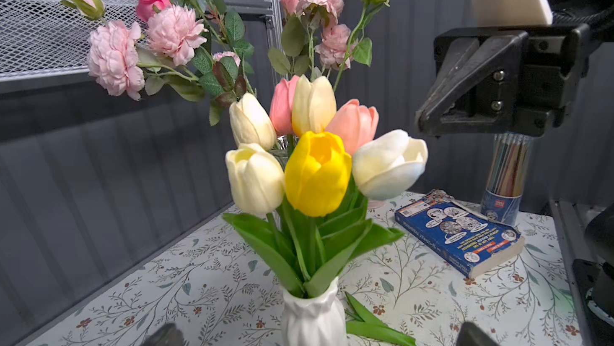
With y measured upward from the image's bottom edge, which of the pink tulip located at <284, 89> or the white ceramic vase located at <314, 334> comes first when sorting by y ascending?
The white ceramic vase.
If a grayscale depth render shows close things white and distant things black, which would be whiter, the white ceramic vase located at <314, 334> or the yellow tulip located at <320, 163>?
The yellow tulip.
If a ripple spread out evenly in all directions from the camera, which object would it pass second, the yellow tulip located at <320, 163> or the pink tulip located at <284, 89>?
The pink tulip.
